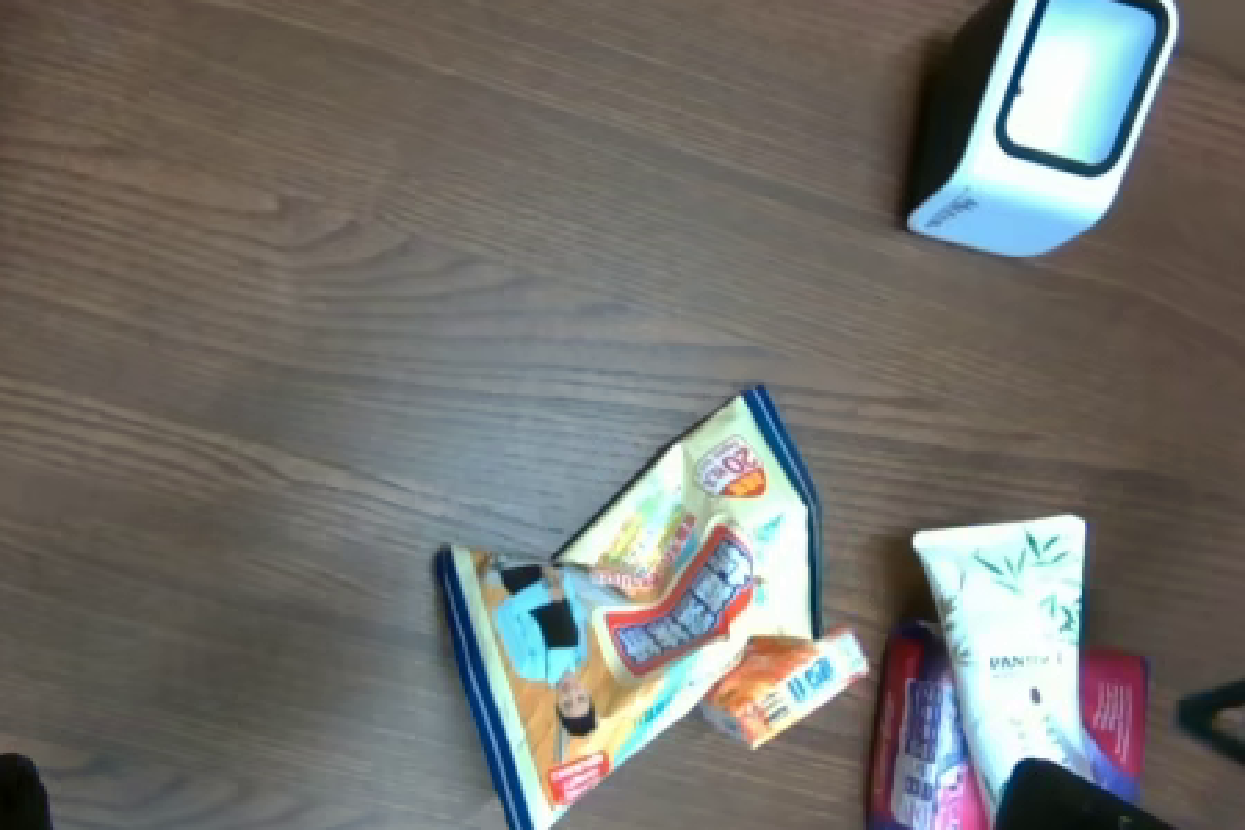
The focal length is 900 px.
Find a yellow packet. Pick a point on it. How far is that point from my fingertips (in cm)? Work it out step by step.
Where the fingertips would meet: at (499, 810), depth ≈ 9.5 cm
Yellow packet: at (598, 632), depth ≈ 41.9 cm
Ahead = object depth - fingertip depth = 41.9 - 9.5 = 32.4 cm
Right of the fingertips ≈ 4.3 cm
Down from the fingertips ≈ 3.2 cm
Distance = √(ahead² + right² + down²) = √(32.4² + 4.3² + 3.2²) = 32.8 cm
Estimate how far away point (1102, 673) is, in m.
0.451
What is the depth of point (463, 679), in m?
0.454
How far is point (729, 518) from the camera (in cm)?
43.6
